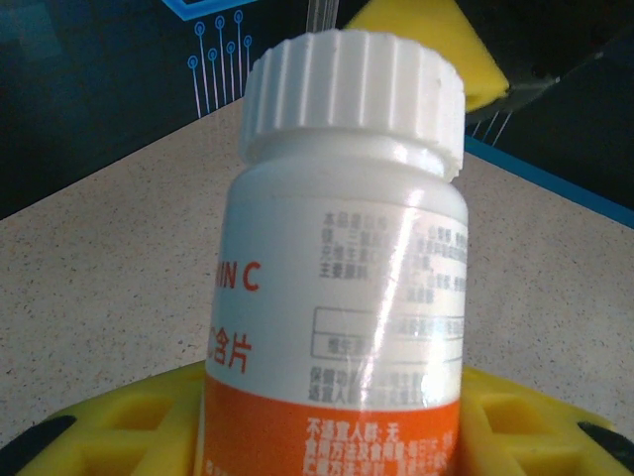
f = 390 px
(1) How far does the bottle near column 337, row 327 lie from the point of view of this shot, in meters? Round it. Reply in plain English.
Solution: 0.05 m.
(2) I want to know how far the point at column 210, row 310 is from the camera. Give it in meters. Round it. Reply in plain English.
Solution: I'd estimate 0.37 m.
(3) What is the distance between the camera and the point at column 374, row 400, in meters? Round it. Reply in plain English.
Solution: About 0.05 m.
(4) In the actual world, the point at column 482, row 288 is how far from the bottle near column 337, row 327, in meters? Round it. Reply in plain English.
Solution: I get 0.43 m.
